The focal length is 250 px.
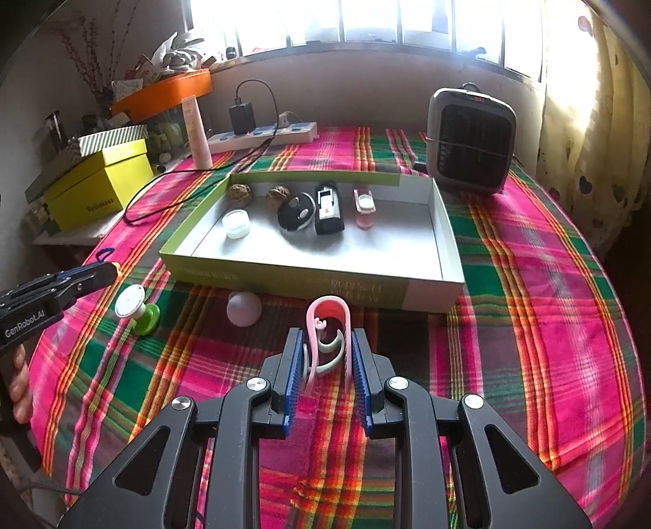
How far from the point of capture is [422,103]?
0.474m

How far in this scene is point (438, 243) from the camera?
0.211 meters

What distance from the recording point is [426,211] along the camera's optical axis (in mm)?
250

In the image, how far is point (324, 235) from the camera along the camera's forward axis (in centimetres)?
23.3

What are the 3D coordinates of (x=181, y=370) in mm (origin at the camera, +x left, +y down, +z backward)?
(103, 71, -151)

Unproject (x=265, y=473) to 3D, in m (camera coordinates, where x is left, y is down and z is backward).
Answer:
(0.033, 0.113, -0.105)

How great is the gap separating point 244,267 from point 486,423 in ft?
0.542

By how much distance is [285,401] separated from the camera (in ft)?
0.239

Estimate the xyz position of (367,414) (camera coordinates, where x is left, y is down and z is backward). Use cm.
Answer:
(-1.4, 4.5, -6.9)

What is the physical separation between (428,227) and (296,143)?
0.325 meters

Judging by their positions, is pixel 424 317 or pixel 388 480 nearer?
pixel 388 480

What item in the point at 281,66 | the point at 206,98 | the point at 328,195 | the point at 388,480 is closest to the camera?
the point at 388,480

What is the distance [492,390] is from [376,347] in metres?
0.089

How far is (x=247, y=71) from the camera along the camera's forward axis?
480 millimetres

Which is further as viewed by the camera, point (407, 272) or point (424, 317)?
point (407, 272)

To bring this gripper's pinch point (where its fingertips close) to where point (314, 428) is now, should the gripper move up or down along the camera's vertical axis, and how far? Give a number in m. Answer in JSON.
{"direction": "down", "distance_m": 0.053}

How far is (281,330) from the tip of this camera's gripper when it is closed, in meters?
0.052

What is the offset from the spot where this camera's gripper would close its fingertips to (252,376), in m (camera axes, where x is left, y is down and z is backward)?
(0.047, 0.031, -0.019)

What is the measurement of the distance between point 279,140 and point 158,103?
0.332 metres

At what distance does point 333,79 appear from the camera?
0.478 metres

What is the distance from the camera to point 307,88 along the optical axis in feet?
1.648

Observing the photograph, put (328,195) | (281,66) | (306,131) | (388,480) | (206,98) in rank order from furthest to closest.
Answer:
(206,98) > (281,66) > (306,131) > (328,195) > (388,480)

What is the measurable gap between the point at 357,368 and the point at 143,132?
630 mm

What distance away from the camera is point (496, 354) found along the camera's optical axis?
140mm

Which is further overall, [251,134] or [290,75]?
[290,75]

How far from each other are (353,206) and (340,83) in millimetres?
449

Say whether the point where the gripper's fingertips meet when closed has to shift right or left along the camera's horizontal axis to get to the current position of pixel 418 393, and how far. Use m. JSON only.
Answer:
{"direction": "right", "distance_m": 0.030}
